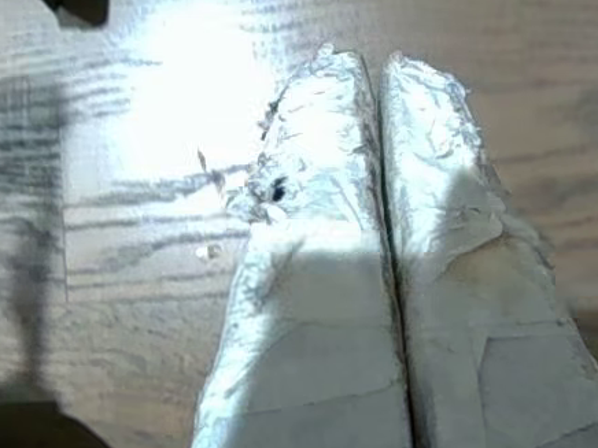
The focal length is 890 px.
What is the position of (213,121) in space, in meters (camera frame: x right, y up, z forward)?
(-0.062, 0.072, 0.613)

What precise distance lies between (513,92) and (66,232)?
32.6 centimetres

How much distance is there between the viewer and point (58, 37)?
2.022 ft

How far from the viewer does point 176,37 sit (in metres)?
0.613

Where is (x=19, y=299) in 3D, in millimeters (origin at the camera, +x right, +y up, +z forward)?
(-197, -52, 622)

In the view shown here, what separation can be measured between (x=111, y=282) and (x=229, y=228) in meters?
0.090

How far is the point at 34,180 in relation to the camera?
62.0 centimetres

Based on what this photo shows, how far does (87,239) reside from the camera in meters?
0.619

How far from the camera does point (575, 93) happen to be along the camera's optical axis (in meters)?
0.600

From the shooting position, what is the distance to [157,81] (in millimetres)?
614

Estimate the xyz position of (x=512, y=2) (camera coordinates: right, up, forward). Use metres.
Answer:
(0.147, 0.154, 0.601)

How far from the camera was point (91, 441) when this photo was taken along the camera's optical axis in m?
0.621

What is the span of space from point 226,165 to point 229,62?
72 mm

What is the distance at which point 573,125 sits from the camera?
600 millimetres

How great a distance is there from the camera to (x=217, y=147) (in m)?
0.613
